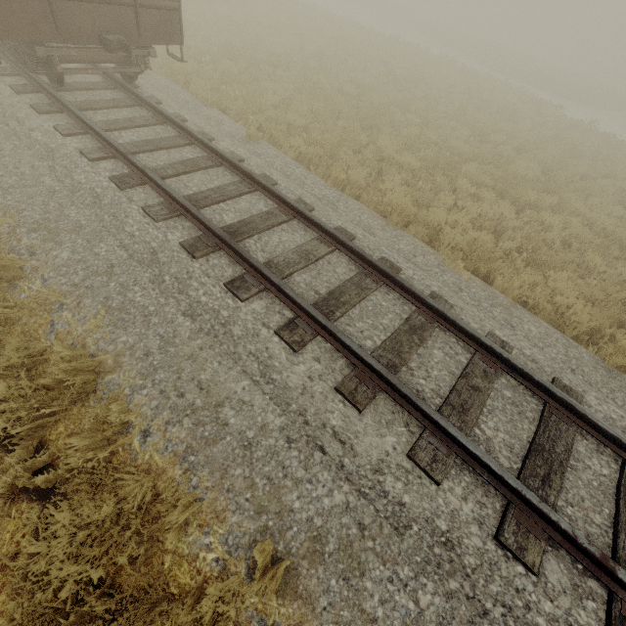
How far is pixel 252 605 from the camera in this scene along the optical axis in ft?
8.36

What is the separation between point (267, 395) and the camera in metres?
3.45

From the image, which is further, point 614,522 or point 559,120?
point 559,120

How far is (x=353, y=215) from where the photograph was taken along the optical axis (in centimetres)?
628

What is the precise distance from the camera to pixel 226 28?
1495 cm

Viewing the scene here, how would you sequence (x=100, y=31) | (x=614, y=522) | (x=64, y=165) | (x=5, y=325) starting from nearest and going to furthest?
(x=614, y=522) → (x=5, y=325) → (x=64, y=165) → (x=100, y=31)

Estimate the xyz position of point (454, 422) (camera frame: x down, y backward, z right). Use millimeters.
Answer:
(1221, -3504, 1582)

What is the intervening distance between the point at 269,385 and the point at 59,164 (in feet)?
17.3

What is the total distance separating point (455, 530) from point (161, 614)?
8.60 feet

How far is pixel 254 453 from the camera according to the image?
3055 mm

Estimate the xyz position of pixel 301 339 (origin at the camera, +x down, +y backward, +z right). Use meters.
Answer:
(0.33, -3.79, -0.14)

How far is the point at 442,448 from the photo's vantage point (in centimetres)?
326

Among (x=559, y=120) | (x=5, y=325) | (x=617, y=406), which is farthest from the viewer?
(x=559, y=120)

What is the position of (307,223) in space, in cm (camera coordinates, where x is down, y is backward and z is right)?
(-153, -536, -9)

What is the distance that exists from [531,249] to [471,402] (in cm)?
549

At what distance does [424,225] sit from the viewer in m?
7.54

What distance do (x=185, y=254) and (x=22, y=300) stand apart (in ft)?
6.56

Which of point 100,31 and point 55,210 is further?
point 100,31

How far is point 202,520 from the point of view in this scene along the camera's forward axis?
9.16 feet

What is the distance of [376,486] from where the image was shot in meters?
3.03

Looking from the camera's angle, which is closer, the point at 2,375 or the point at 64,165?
the point at 2,375

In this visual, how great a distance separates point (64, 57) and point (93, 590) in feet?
29.0
